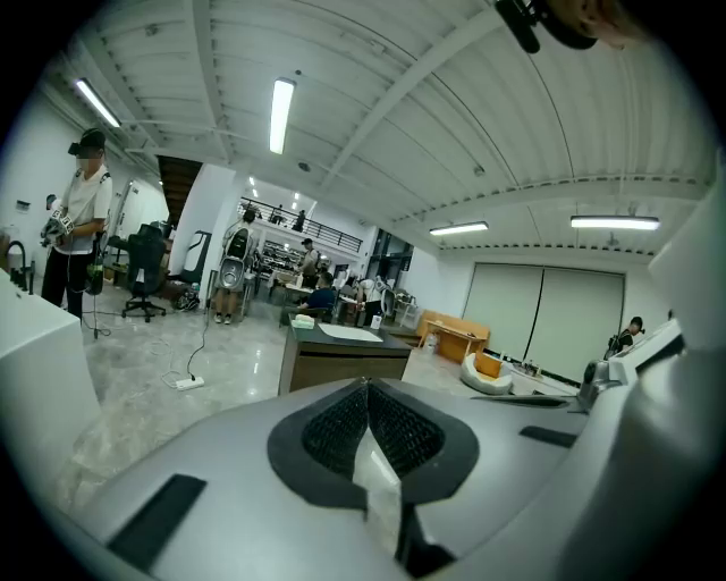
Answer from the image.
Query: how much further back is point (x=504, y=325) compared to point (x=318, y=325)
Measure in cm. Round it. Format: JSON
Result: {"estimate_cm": 212}
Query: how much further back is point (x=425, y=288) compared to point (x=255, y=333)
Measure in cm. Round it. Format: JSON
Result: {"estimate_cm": 282}
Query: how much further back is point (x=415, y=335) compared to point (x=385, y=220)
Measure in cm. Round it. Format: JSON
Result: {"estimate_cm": 69}
